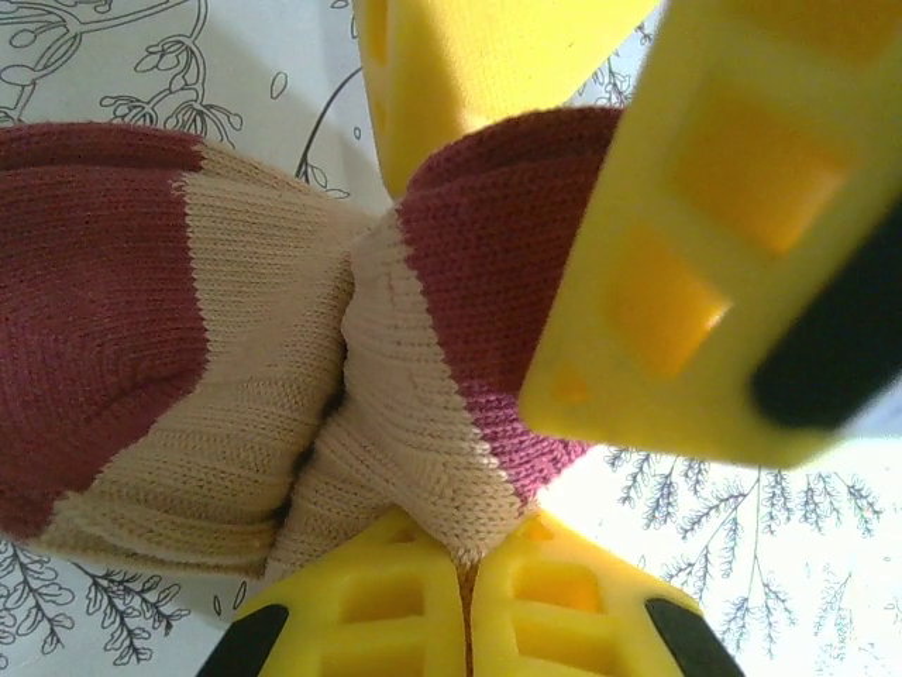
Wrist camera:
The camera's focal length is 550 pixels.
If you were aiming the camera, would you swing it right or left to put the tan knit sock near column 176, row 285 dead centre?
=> Left
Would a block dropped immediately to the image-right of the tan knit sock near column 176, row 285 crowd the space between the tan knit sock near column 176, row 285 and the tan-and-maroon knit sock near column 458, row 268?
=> Yes
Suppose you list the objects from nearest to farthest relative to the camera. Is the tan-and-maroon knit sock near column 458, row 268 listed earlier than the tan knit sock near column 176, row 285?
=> Yes
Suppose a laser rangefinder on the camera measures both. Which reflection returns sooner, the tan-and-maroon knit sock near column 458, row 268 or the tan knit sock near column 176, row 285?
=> The tan-and-maroon knit sock
